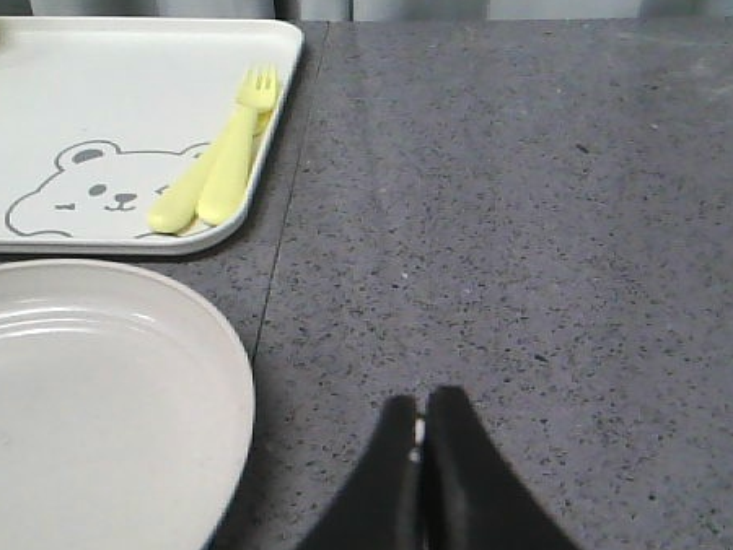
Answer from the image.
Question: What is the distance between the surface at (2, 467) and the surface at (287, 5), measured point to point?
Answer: roughly 17.0 in

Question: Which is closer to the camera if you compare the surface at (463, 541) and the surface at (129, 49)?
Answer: the surface at (463, 541)

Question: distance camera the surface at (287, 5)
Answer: roughly 24.9 in

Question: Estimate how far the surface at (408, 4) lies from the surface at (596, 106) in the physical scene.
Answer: roughly 7.5 in

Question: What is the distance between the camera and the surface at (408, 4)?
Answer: roughly 24.3 in

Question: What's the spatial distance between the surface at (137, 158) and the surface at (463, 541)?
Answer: roughly 17.0 in

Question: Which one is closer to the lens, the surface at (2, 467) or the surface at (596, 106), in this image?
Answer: the surface at (2, 467)

